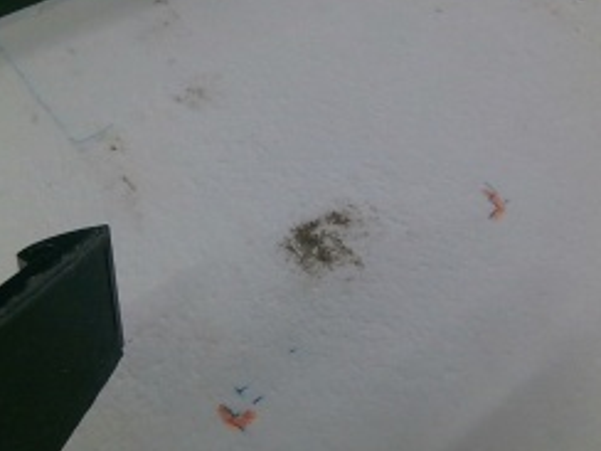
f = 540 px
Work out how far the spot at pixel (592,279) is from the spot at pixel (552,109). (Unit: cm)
6.6 cm
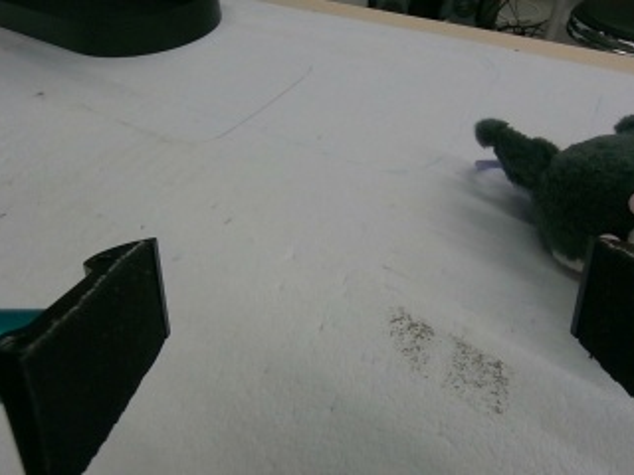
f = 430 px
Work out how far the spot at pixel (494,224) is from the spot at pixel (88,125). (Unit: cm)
26.9 cm
